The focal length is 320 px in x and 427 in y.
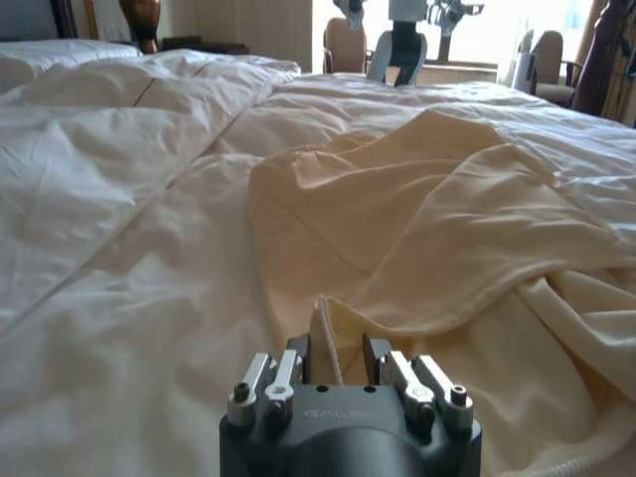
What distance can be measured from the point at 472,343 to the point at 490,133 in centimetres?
30.8

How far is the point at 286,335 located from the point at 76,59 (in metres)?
1.235

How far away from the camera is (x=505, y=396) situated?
196mm

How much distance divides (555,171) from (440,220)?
1.253 feet

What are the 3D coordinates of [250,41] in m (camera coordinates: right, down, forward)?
(-0.704, -1.470, 3.147)

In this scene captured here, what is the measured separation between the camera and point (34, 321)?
0.244 metres

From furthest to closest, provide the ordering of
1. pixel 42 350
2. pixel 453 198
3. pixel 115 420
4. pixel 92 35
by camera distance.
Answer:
pixel 92 35
pixel 453 198
pixel 42 350
pixel 115 420

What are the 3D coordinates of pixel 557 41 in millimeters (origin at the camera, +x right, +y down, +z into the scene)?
(2612, -1672, 3570)

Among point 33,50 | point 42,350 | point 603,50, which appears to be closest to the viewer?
point 42,350

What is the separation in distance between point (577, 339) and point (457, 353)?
7.3 cm

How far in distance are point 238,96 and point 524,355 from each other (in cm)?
77.0

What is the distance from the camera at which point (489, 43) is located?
4154 millimetres

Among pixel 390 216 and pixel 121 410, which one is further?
pixel 390 216

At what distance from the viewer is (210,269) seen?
324 mm

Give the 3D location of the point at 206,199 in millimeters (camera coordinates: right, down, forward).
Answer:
(-159, -44, 440)

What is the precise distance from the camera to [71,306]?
0.262 metres

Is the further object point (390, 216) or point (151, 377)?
point (390, 216)

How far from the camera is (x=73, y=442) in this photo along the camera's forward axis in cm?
19.2

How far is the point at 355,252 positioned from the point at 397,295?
0.075 metres

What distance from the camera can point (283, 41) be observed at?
3154mm

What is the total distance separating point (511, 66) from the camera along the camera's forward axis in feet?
13.301

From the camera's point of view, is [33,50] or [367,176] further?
[33,50]

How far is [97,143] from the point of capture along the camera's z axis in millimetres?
435
